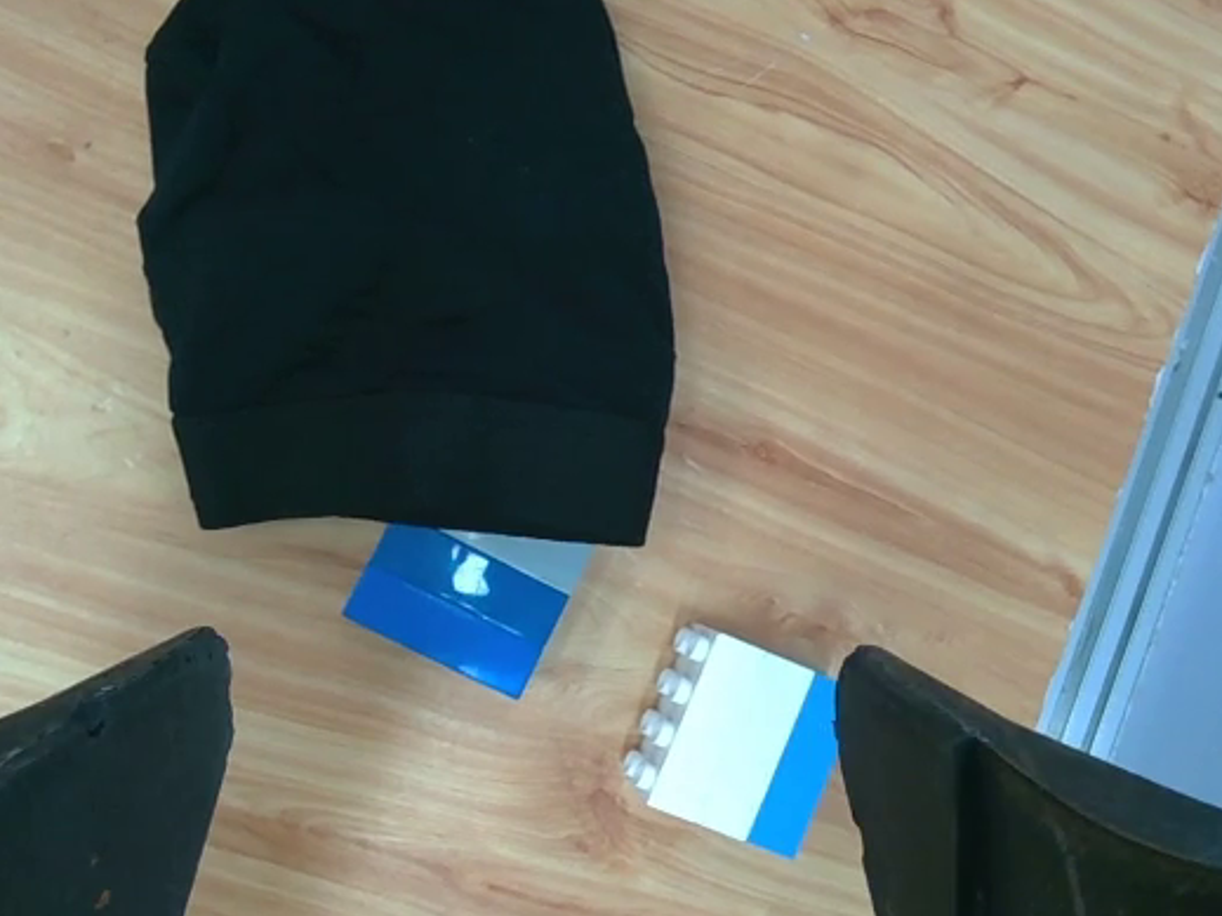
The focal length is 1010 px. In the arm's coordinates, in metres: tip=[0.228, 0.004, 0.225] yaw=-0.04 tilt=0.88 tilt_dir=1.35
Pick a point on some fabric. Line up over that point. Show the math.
Fabric: pixel (403, 239)
Where the gripper would land: (446, 579)
Error right in the image ≈ -0.013 m
Error up in the image ≈ 0.107 m
Image right, in the arm's axes = (cos(yaw), sin(yaw)) = (cos(-0.04), sin(-0.04)) = (0.999, -0.040)
Image up, in the arm's axes = (-sin(yaw), cos(yaw)) = (0.040, 0.999)
Move = error right × image right + error up × image up = -0.013 × (0.999, -0.040) + 0.107 × (0.040, 0.999) = (-0.009, 0.107) m
Goal = tip + move = (0.228, 0.004) + (-0.009, 0.107) = (0.219, 0.111) m
Distance to move = √((-0.009)² + 0.107²) = 0.107 m
Lined up to begin with (within 0.02 m)? 0.107 ≥ 0.02, so no
